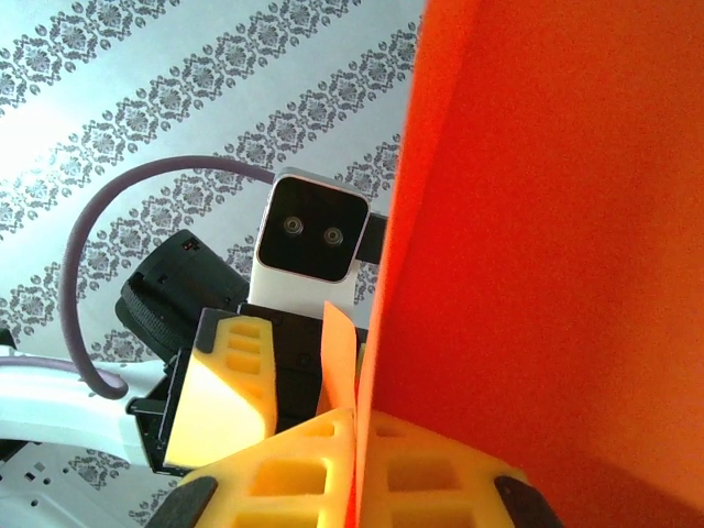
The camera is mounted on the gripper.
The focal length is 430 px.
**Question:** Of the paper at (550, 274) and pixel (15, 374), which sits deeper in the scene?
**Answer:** Pixel (15, 374) is more distant.

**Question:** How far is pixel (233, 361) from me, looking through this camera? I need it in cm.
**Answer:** Roughly 13.5 cm.

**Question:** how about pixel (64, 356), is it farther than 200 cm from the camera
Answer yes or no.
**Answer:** No

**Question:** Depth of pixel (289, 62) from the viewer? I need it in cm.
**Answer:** Depth: 67.7 cm.

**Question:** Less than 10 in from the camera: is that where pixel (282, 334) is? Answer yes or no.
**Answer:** Yes

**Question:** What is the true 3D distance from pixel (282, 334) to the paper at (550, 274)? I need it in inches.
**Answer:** Straight line: 4.5 in.

